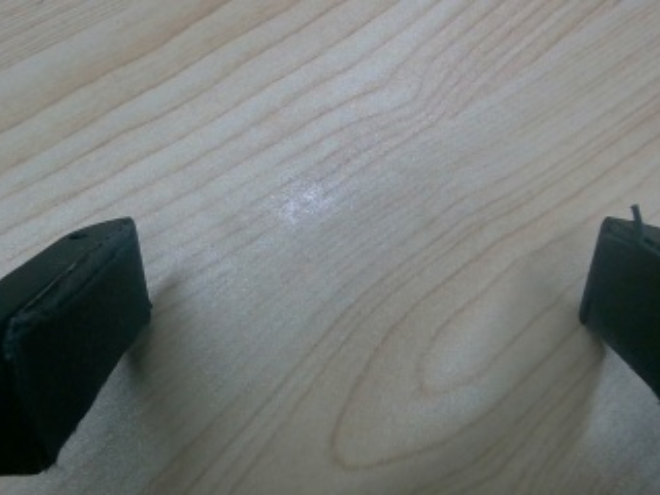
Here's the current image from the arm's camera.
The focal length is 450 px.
nearer item, pixel (442, 21) vs pixel (287, 394):
pixel (287, 394)
farther item, pixel (460, 471) vs pixel (262, 180):
pixel (262, 180)
pixel (646, 38) distance from lens (mm):
123
pixel (366, 205) distance to camera (mm):
105
3D distance between pixel (262, 180) and pixel (460, 471) (mm):
75
est. distance pixel (646, 38) to pixel (442, 21) (mm):
57
pixel (475, 213) camera depth (mm):
104
